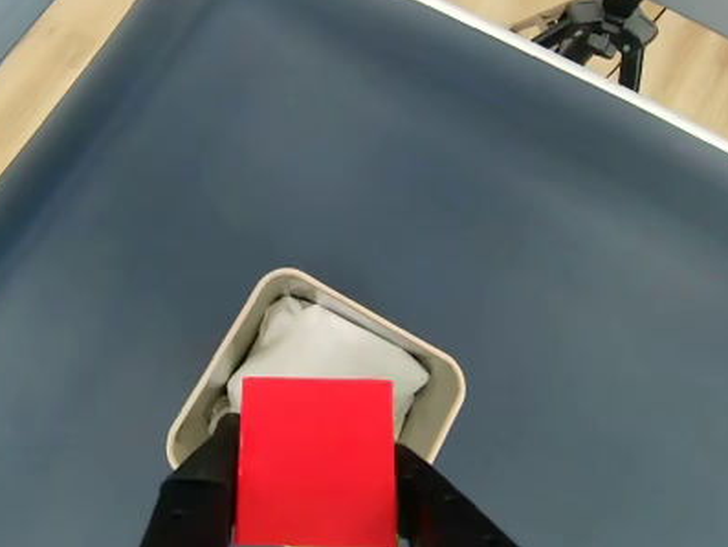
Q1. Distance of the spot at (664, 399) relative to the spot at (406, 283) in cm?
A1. 13.9

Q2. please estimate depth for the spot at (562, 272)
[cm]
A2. 26.0

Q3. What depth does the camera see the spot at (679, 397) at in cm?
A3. 25.7

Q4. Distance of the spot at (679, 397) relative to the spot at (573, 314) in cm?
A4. 6.4

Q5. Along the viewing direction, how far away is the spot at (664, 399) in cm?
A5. 25.6

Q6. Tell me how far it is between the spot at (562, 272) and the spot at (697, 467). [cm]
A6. 11.2

